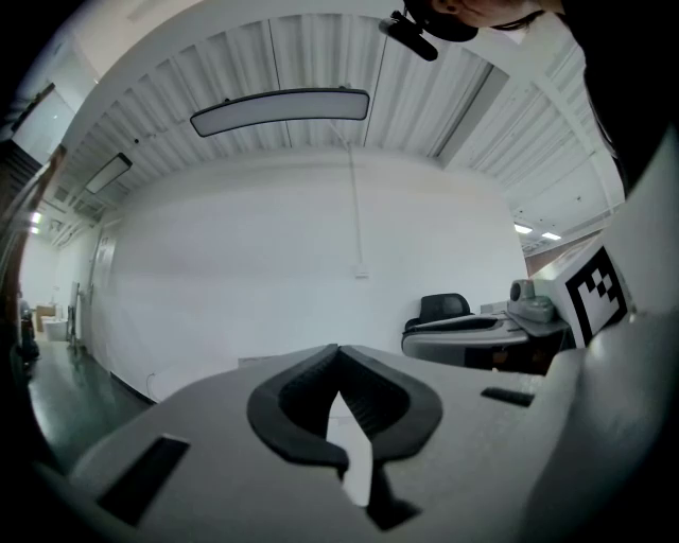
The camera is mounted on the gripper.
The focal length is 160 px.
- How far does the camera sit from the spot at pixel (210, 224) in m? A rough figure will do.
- 1.1 meters.
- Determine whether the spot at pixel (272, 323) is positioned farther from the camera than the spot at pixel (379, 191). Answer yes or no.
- No.
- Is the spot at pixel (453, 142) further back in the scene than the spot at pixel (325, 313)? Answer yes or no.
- Yes.
